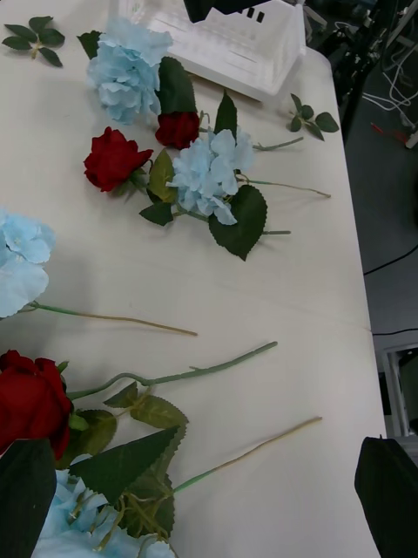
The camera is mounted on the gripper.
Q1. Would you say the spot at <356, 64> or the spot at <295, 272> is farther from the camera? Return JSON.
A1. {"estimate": "spot at <356, 64>"}

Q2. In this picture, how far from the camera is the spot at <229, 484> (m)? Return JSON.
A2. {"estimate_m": 0.337}

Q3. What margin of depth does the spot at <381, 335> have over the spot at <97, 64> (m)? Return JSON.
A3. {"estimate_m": 1.080}

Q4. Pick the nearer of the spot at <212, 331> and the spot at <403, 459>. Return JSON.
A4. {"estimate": "spot at <403, 459>"}

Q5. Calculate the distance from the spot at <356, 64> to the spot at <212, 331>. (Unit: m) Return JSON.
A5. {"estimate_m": 0.902}

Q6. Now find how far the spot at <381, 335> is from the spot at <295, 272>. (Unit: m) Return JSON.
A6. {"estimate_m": 1.282}

